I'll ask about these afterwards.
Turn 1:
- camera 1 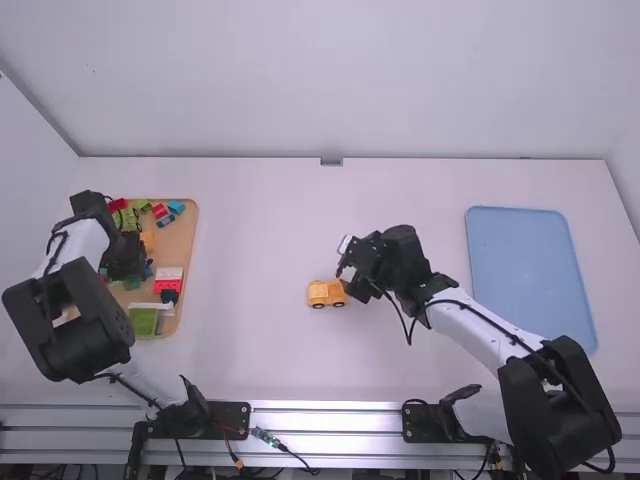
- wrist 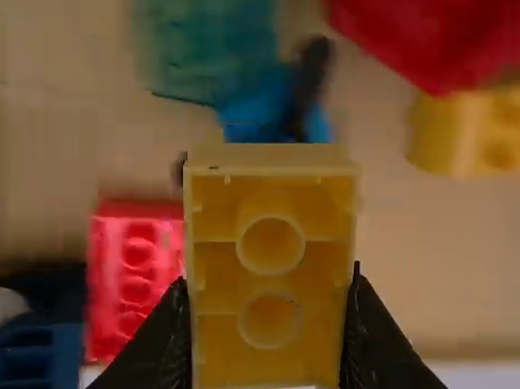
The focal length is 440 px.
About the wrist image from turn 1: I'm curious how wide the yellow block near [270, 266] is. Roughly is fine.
I'd estimate 3 cm.
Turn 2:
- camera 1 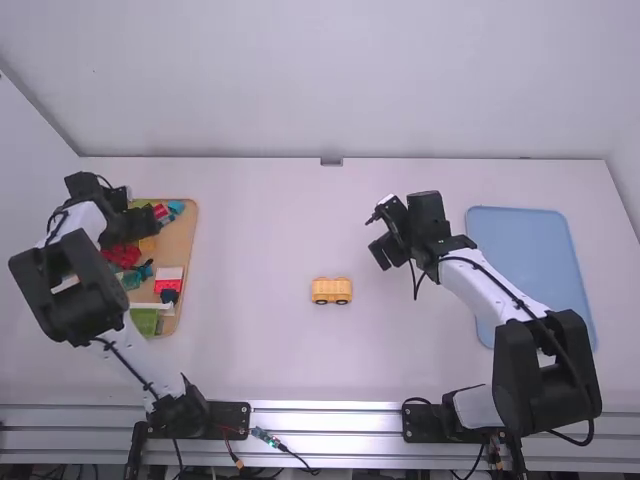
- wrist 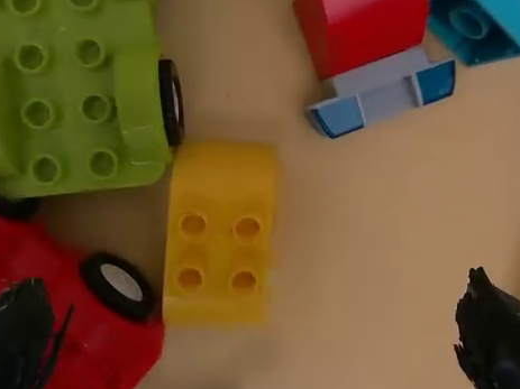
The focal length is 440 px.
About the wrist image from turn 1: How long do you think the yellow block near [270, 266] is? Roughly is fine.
5 cm.
